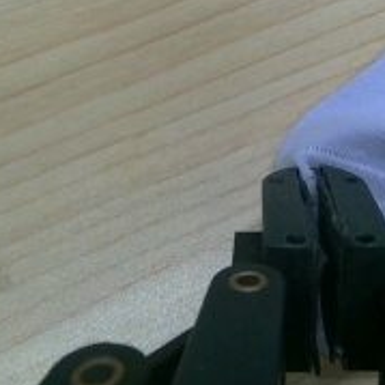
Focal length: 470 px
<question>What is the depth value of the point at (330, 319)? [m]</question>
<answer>Looks like 0.079 metres.</answer>
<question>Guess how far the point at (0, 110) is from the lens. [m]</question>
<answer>It's roughly 0.136 metres from the lens.</answer>
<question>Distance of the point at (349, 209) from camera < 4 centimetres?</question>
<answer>No</answer>
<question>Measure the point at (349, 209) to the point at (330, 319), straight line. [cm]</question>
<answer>They're about 1.9 centimetres apart.</answer>
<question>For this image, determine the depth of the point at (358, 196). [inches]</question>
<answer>Estimated at 3.3 inches.</answer>
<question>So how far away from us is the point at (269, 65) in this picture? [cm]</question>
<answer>Roughly 13.1 centimetres.</answer>
